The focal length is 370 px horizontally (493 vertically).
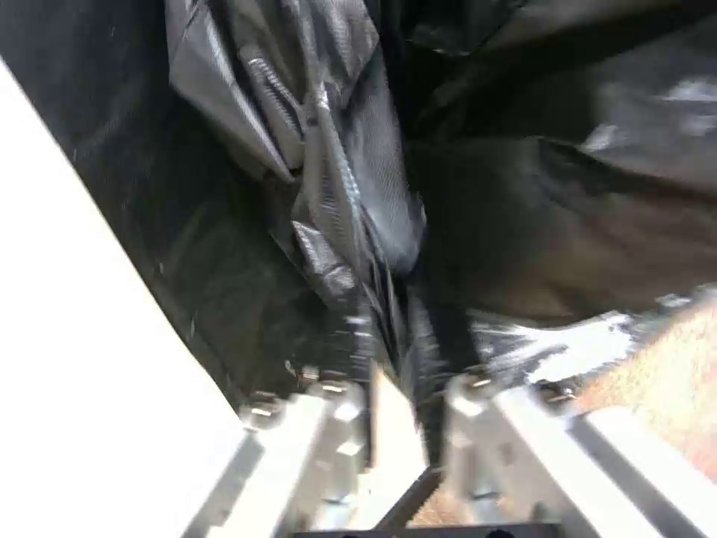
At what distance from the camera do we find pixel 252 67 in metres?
0.129

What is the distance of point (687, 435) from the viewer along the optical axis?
0.519 metres
